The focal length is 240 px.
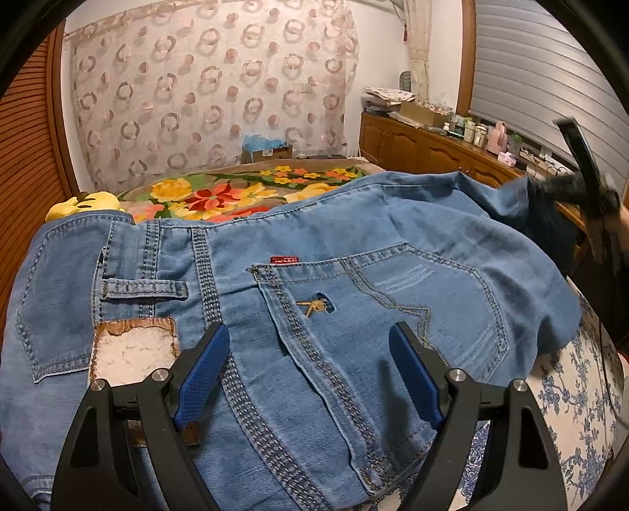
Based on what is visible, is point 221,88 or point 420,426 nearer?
point 420,426

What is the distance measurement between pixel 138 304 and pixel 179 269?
0.034 meters

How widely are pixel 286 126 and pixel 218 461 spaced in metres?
1.966

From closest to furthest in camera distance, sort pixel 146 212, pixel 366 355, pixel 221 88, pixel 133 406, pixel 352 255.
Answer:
pixel 133 406, pixel 366 355, pixel 352 255, pixel 146 212, pixel 221 88

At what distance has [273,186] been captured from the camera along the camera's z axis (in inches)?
39.65

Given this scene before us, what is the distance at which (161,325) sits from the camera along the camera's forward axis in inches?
4.14

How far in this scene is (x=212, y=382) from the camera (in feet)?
0.276

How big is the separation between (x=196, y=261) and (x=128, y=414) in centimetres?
10.5

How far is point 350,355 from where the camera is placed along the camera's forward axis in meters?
0.113

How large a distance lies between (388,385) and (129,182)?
200.9cm

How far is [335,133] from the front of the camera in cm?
181.4

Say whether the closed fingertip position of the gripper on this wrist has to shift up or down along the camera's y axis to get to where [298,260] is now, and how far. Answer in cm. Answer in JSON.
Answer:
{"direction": "up", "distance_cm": 3.7}

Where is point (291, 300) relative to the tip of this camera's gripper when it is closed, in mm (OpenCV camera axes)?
(-9, -14, 7)

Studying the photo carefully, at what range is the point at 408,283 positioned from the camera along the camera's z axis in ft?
0.514

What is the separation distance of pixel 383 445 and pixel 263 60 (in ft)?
6.483

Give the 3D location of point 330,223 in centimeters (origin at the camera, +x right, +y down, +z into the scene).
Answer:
(1.7, -3.2, 19.6)

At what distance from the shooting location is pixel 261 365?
106 mm

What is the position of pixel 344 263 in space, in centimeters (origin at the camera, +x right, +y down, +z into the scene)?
(2.5, 0.0, 16.9)

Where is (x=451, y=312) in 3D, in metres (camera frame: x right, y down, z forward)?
(0.090, 0.031, 0.134)

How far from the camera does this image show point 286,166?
1.202 metres

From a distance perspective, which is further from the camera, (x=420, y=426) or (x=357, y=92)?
(x=357, y=92)

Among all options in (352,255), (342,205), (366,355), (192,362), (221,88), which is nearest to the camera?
(192,362)

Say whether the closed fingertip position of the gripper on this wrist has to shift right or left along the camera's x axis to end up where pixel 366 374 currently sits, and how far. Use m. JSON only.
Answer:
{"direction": "right", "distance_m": 0.028}

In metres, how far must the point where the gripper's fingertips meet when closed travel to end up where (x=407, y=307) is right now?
0.062

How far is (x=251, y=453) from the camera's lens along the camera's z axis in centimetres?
7.2

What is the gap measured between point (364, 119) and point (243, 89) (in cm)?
103.9

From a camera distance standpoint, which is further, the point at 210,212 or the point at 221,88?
the point at 221,88
